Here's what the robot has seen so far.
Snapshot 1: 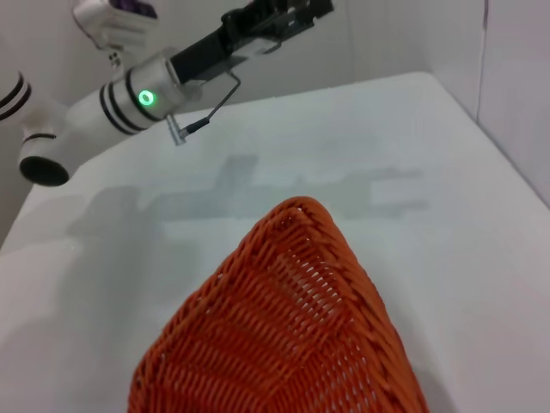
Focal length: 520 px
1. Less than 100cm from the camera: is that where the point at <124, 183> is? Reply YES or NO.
YES
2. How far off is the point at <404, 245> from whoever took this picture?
52cm
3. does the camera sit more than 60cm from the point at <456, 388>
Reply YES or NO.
NO
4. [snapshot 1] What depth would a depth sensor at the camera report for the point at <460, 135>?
66cm
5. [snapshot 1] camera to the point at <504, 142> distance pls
60cm
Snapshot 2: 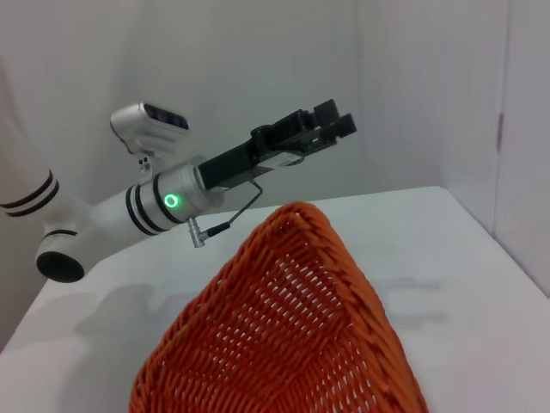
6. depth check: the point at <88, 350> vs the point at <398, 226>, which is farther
the point at <398, 226>
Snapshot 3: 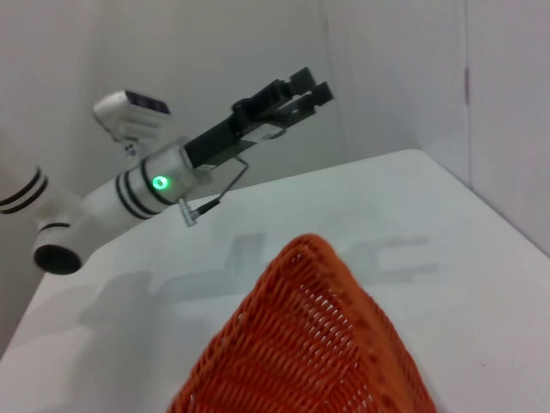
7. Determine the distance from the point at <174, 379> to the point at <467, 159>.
45cm
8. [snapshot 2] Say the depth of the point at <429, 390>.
47cm
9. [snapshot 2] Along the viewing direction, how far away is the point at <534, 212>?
56cm
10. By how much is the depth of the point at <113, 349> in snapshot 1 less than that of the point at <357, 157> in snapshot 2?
66cm
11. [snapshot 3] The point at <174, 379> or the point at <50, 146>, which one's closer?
the point at <174, 379>
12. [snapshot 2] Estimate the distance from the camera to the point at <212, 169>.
51cm
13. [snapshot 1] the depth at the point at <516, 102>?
56cm
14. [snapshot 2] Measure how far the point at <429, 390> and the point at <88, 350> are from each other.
38cm
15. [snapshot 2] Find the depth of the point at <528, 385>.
46cm
